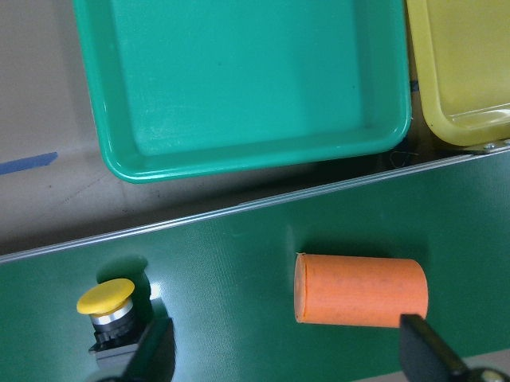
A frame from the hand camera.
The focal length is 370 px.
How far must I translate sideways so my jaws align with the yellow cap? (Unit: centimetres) 12cm to the left
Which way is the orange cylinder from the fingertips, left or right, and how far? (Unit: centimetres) 4cm to the right
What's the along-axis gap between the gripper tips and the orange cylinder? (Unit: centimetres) 8cm
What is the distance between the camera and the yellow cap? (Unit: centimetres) 26cm
